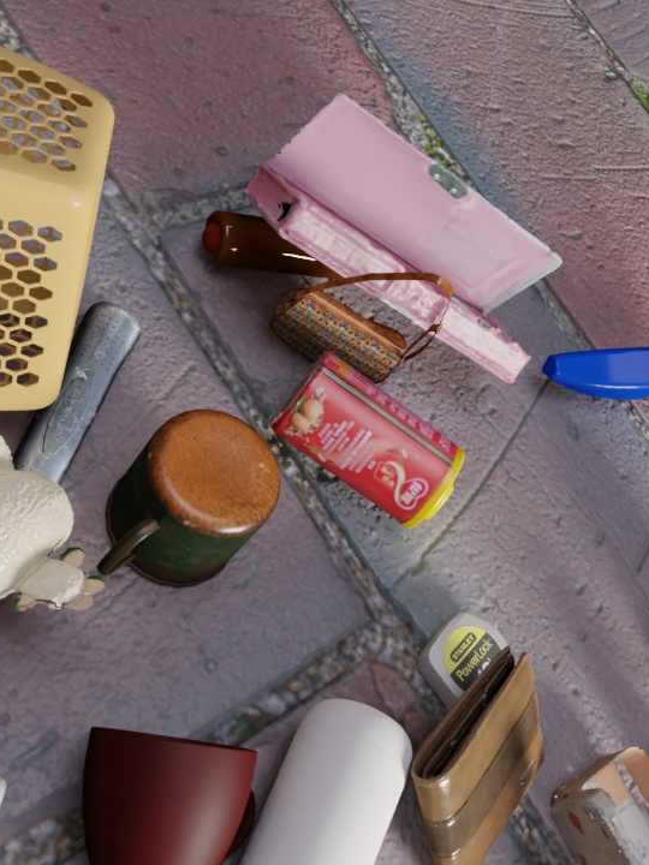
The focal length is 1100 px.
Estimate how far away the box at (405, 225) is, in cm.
78.7
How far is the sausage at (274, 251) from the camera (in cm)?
82.3
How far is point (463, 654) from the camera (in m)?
0.726
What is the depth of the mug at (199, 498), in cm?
64.7
